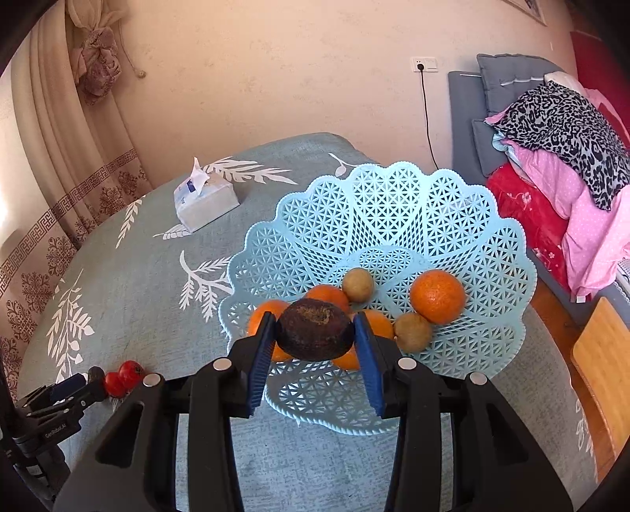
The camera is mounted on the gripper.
What's the depth to the spot at <292, 254>? Measure in m. Round it. -> 0.22 m
Give the 3D distance separating the spot at <254, 207> and the spot at <292, 254>. Measure in m. Round it. -> 0.15 m
Tell me the distance from the viewpoint to the spot at <254, 207>. Measure in m. Round it. -> 0.34 m
Say which is more distant from the camera: the spot at <161, 283> or the spot at <349, 121>. -> the spot at <349, 121>
Along the viewing direction, how far away is the spot at <182, 273>? Measure in m. Round it. -> 0.27 m
I'm wondering how far the spot at <265, 59> is from the spot at <399, 179>. Measure in m. Round it. -> 1.04 m
